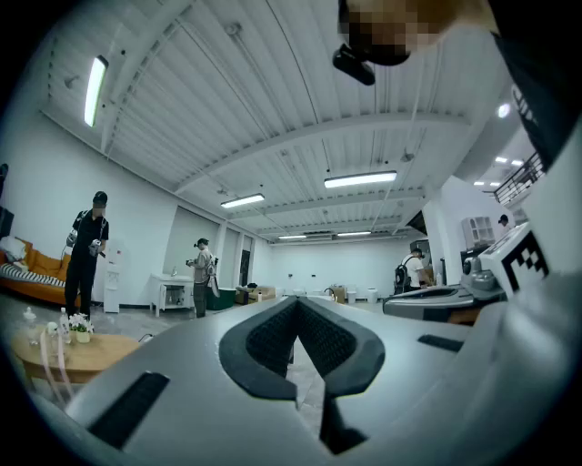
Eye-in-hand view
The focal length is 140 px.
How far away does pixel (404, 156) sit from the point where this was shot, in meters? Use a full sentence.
The estimated depth of pixel (404, 156) from the camera is 1.383 meters.
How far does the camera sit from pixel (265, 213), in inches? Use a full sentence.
Pixel (265, 213) has a depth from the camera of 147.3 inches.
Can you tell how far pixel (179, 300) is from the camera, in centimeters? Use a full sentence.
Pixel (179, 300) is at a depth of 227.4 centimeters.
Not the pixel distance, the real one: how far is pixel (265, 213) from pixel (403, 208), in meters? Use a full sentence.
A string stretched from pixel (265, 213) to pixel (403, 208) would measure 3.941 meters.
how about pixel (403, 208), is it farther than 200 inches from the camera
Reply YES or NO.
NO
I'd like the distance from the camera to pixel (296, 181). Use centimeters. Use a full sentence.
From where the picture was taken, pixel (296, 181) is about 259.7 centimeters away.
